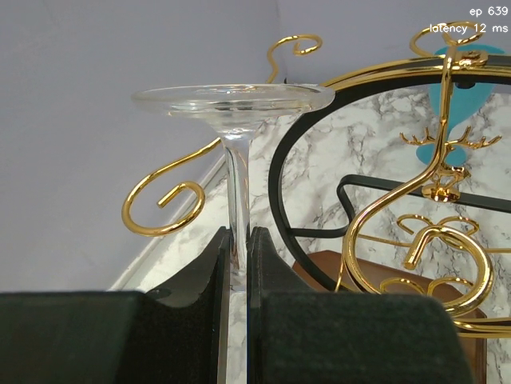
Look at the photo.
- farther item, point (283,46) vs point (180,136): Point (283,46).
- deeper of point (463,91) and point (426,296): Point (463,91).
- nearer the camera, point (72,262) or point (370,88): Point (370,88).
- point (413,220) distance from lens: 0.441 m.
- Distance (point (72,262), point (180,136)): 0.251 m.
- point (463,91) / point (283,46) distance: 0.503 m.
